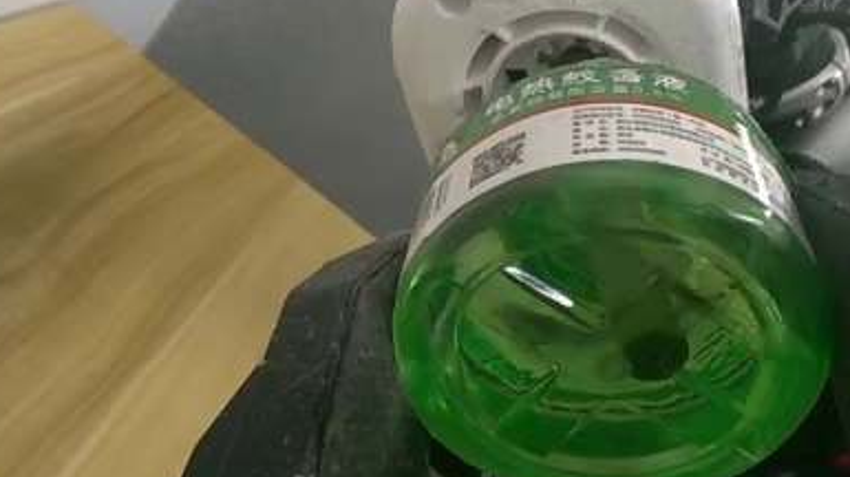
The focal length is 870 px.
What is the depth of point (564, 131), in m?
0.086
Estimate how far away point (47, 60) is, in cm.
47.6
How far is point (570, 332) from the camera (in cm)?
8.8
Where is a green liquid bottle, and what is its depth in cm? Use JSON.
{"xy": [610, 327], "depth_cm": 8.8}
